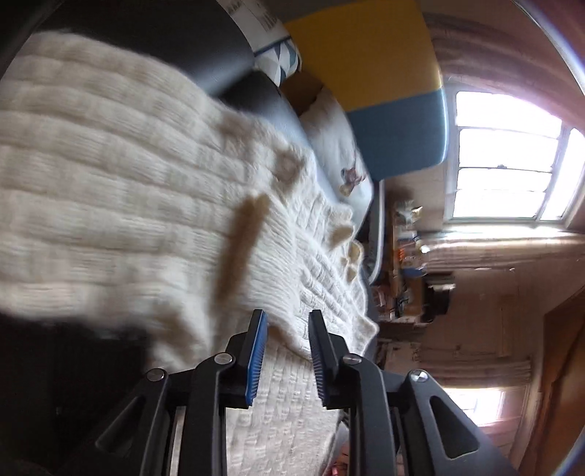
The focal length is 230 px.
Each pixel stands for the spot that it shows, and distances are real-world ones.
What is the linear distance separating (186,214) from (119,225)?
0.04 meters

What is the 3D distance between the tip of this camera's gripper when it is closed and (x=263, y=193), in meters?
0.08

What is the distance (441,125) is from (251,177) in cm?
95.4

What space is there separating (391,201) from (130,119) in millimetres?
1501

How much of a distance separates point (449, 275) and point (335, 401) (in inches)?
110.71

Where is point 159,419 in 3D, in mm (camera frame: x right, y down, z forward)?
(-40, 50, 49)

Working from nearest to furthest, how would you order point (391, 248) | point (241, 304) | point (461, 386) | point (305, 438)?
1. point (241, 304)
2. point (305, 438)
3. point (391, 248)
4. point (461, 386)

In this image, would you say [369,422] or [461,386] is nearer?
[369,422]

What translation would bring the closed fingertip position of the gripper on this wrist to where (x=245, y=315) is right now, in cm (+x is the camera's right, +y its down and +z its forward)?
(-2.5, -0.1, 0.2)

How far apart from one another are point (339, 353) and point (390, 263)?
125.2 cm

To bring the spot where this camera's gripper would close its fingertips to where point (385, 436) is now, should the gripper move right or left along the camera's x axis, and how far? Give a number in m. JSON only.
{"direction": "right", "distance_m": 0.026}

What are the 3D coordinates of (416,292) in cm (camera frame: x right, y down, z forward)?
(142.5, 37.0, 217.4)

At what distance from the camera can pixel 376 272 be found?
2.596ft

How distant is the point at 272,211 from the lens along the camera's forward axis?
0.479ft

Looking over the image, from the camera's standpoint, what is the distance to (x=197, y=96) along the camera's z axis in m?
0.10

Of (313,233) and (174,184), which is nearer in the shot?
(174,184)

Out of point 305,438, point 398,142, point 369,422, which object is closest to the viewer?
point 369,422

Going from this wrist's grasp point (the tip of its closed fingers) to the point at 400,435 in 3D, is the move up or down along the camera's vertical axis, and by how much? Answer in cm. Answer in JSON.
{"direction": "down", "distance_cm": 2.6}

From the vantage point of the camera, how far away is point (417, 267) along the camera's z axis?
5.237ft

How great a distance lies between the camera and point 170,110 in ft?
0.29

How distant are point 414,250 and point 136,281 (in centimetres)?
159.9

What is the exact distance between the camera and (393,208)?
4.279ft

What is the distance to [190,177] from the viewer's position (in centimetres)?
10.4

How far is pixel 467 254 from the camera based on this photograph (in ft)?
4.49

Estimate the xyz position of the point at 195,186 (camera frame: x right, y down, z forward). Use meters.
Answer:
(-0.048, -0.038, 0.107)

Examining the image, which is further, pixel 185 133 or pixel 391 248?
pixel 391 248

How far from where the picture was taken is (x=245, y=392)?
0.07m
